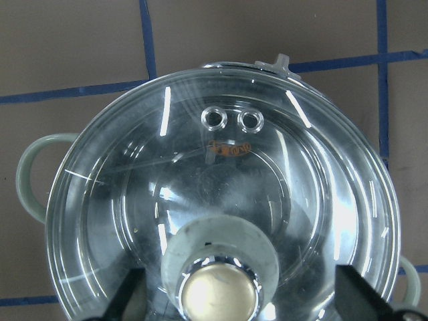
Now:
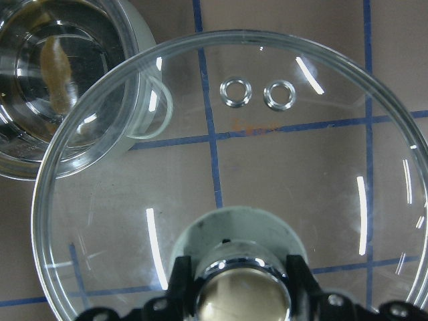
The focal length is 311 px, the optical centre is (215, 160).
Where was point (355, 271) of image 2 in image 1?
out of view
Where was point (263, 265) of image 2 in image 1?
moved
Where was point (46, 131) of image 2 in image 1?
hidden
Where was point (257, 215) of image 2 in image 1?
moved
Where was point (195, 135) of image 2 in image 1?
hidden
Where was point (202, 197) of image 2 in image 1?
out of view
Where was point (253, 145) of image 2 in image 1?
out of view
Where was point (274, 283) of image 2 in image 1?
moved
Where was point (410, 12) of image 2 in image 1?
out of view
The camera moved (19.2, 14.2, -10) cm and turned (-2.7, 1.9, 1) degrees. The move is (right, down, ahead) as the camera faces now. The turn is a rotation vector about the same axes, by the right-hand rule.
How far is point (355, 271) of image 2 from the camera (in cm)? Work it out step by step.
Same point in image 1: out of view, so can't triangulate
Estimated depth: about 50.8 cm
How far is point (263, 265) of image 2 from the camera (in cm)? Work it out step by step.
Same point in image 1: it moved, so can't triangulate
Estimated depth: about 12.7 cm
